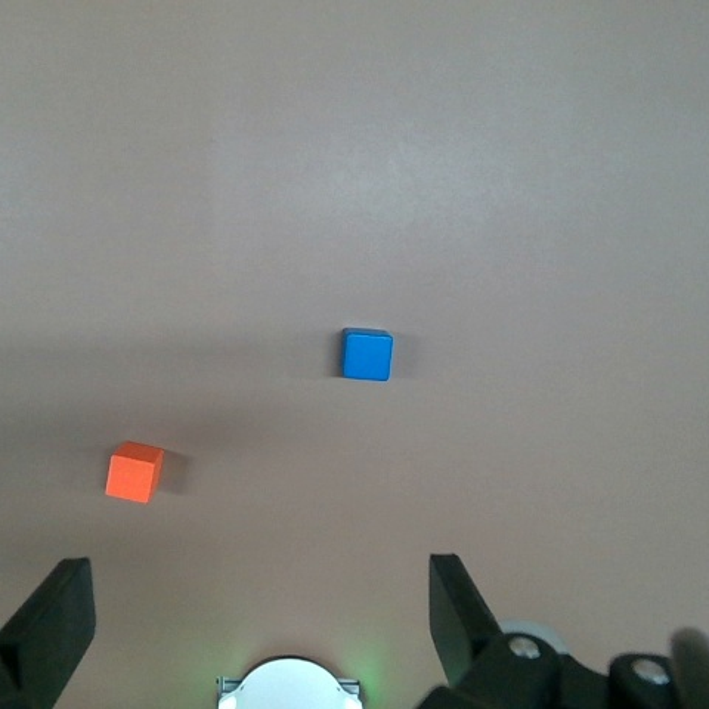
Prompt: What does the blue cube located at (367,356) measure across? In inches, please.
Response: 2.1 inches.

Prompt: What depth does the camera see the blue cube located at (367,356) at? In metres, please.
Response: 0.614 metres.

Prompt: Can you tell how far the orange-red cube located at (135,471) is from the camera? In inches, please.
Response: 25.3 inches.

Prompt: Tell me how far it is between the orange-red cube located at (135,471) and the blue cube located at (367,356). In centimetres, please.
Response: 28.9 centimetres.

